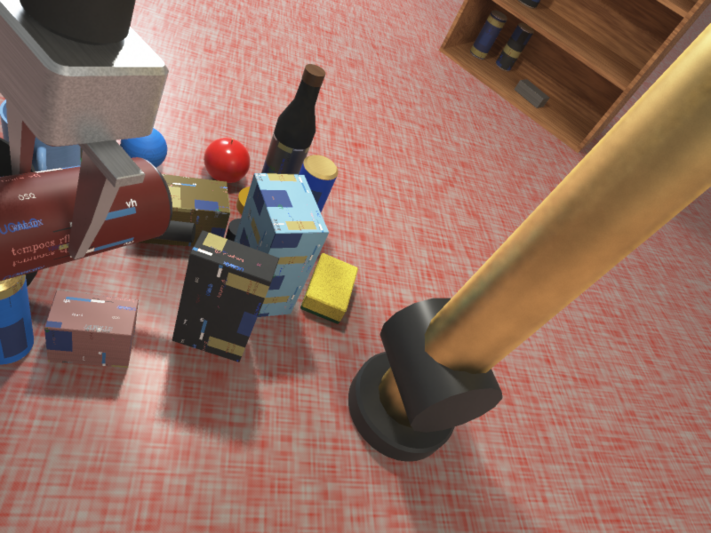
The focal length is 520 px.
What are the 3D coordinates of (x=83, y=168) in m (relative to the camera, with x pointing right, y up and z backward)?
(-0.129, 0.047, -0.246)

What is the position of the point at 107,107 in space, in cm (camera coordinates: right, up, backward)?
(-10.7, 6.8, -22.2)

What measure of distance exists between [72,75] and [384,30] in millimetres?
1464

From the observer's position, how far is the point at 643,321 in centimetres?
103.3

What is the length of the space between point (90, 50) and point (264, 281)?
1.116 feet

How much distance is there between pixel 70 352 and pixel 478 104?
120.1cm

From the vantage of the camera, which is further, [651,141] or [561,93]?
[561,93]

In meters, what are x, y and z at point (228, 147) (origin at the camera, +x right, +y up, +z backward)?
(-0.198, 0.187, -0.809)

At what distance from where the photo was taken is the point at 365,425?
2.059 ft

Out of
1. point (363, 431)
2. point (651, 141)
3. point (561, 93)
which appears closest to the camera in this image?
point (651, 141)

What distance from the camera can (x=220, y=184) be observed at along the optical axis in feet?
2.42

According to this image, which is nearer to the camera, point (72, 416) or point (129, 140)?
point (72, 416)

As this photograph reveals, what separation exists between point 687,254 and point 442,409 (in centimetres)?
105.5

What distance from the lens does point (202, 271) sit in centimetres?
53.8

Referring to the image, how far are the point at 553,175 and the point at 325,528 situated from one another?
104.7cm

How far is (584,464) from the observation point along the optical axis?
2.443 feet

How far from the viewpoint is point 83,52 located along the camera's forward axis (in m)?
0.21

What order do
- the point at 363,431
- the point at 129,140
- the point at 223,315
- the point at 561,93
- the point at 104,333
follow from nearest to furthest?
the point at 104,333
the point at 223,315
the point at 363,431
the point at 129,140
the point at 561,93

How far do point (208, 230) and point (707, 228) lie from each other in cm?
137.8

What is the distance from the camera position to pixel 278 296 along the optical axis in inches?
26.78

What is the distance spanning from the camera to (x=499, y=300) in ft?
1.58

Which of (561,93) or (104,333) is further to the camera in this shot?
(561,93)

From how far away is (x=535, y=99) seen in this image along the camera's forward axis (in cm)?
151.6
